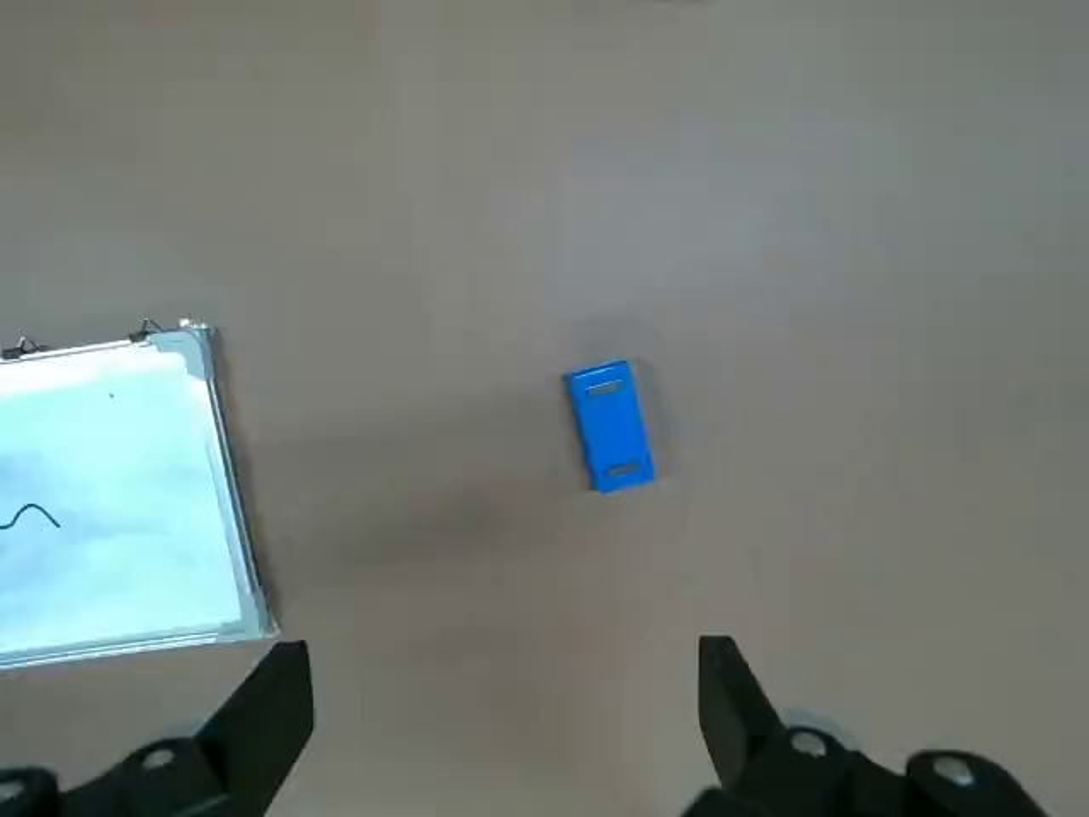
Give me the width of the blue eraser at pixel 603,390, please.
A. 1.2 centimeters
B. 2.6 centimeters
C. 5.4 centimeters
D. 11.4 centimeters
C
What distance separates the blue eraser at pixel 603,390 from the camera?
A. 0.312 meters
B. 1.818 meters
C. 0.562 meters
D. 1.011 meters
C
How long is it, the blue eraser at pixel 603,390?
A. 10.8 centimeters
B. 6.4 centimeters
A
